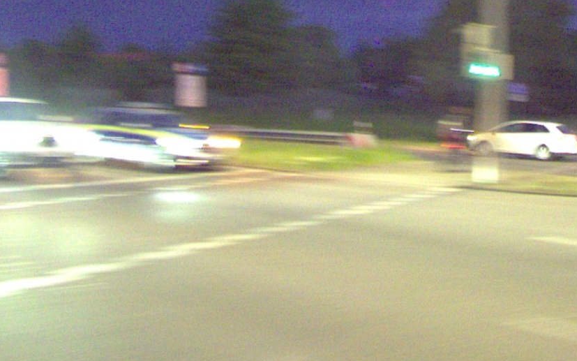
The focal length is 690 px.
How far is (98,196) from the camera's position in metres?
11.8

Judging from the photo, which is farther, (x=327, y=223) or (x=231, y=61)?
(x=231, y=61)

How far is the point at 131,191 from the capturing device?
12535 millimetres

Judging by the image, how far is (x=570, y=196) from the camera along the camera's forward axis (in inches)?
515

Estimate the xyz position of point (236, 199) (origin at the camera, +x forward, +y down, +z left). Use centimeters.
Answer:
(1173, 30, 84)

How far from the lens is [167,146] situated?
16551 millimetres

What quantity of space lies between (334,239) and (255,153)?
11750 mm

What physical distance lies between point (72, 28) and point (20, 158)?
53473 mm

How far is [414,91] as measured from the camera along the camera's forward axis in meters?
52.7

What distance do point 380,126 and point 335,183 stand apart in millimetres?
24339

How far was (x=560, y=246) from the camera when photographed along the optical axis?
25.9ft

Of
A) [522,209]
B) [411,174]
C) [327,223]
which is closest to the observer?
[327,223]

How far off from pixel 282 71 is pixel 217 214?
1440 inches

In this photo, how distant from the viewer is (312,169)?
1751cm

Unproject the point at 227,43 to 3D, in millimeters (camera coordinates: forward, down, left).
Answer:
(46324, -8832, 4011)

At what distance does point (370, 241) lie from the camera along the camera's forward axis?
809 cm

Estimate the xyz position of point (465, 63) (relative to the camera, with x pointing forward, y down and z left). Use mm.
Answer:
(14998, -2480, -3943)

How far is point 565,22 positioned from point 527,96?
5.16 m

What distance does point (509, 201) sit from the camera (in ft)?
39.8

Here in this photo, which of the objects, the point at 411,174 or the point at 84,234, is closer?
the point at 84,234

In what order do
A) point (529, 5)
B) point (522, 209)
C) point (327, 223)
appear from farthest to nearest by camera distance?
point (529, 5), point (522, 209), point (327, 223)

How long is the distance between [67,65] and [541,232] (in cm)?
6002

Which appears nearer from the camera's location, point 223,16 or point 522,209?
point 522,209
